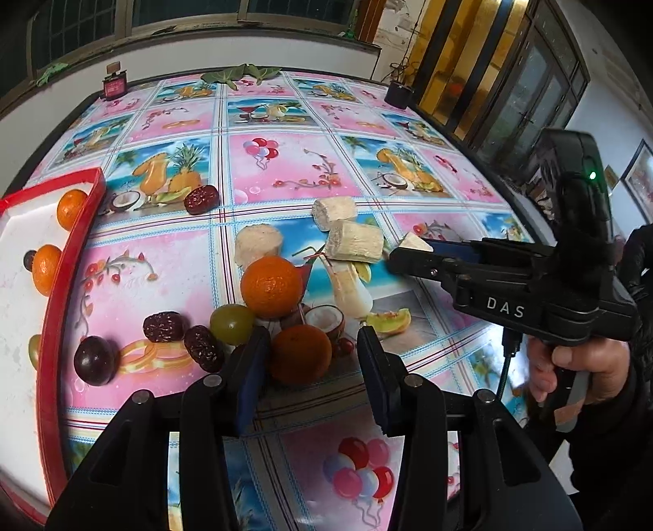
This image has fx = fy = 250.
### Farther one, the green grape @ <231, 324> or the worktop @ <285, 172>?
The worktop

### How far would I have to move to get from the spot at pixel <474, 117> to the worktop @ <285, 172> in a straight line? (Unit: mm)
1675 millimeters

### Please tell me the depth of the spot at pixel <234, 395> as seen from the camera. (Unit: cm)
7.2 centimeters

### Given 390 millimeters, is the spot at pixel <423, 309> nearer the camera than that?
Yes

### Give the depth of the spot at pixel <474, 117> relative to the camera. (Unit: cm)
117.2 centimeters

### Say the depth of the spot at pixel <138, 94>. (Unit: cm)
33.5 centimeters

